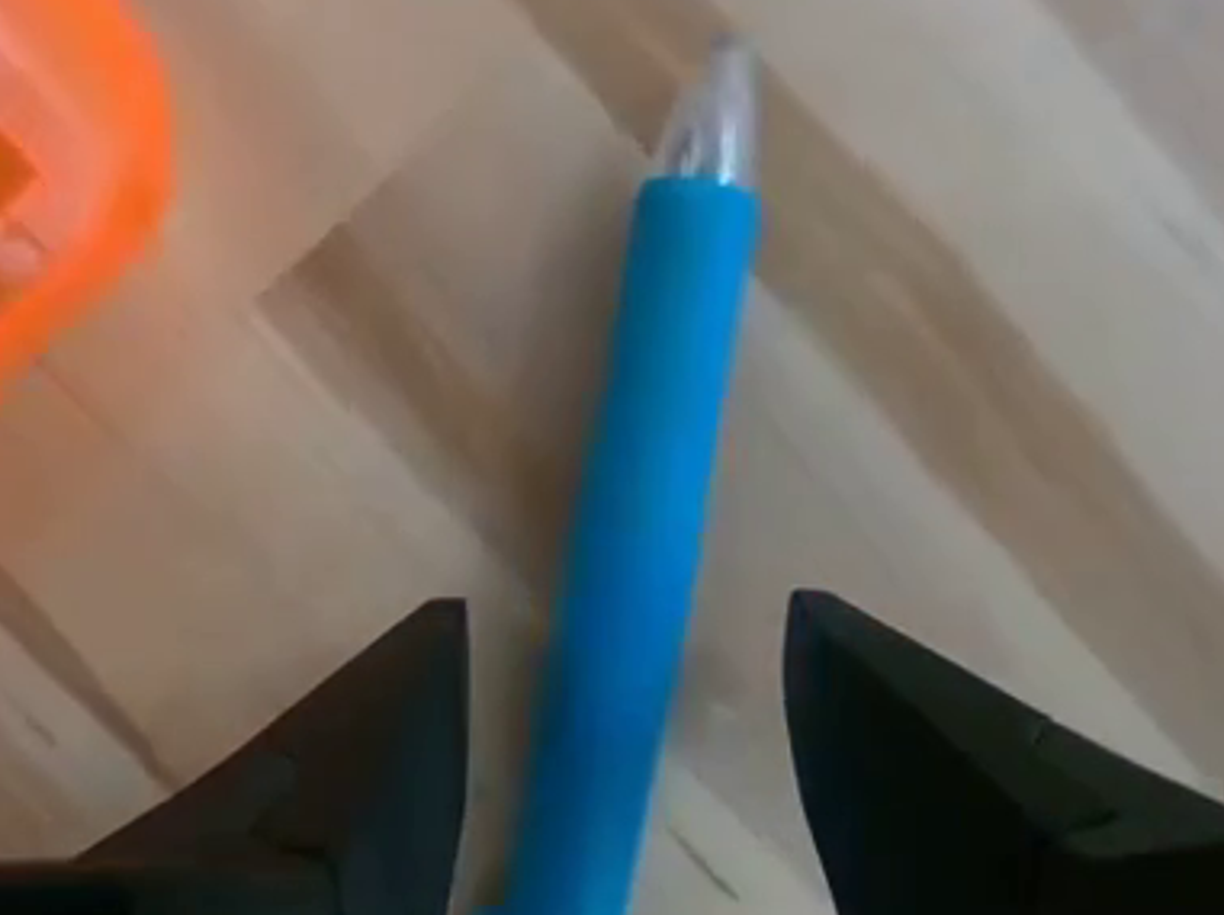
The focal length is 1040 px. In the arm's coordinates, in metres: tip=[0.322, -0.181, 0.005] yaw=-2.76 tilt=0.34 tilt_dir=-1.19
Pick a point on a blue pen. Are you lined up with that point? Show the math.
Blue pen: at (650, 457)
Where the gripper would land: (623, 634)
Gap right in the image: about 0.002 m
Gap up in the image: about 0.019 m
Image right, in the arm's axes = (cos(yaw), sin(yaw)) = (cos(-2.76), sin(-2.76)) = (-0.928, -0.372)
Image up, in the arm's axes = (-sin(yaw), cos(yaw)) = (0.372, -0.928)
Move = gap right * image right + gap up * image up = 0.002 * (-0.928, -0.372) + 0.019 * (0.372, -0.928) = (0.005, -0.018) m
Target = tip + move = (0.322, -0.181) + (0.005, -0.018) = (0.327, -0.199) m
Distance to move = sqrt(0.005^2 + (-0.018)^2) = 0.019 m
Lined up (within 0.02 m)? 0.019 < 0.02, so yes
